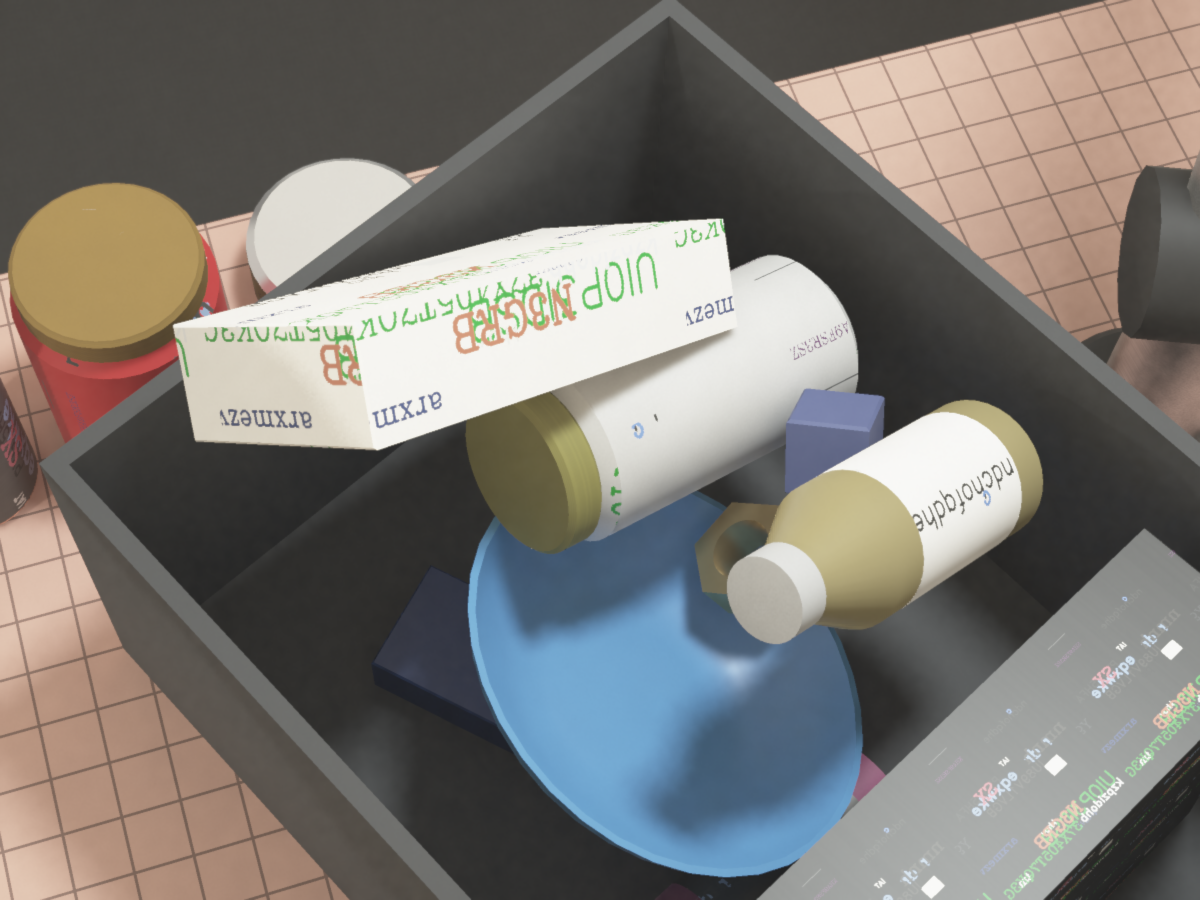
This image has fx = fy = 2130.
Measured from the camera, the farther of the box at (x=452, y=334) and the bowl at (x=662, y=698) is the bowl.
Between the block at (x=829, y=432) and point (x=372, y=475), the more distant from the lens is point (x=372, y=475).
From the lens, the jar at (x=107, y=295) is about 32.0 inches away.
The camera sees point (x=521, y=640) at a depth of 31.4 inches.
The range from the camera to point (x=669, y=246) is 29.2 inches.
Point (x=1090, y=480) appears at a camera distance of 31.5 inches.
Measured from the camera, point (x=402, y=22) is 71.6 inches away.
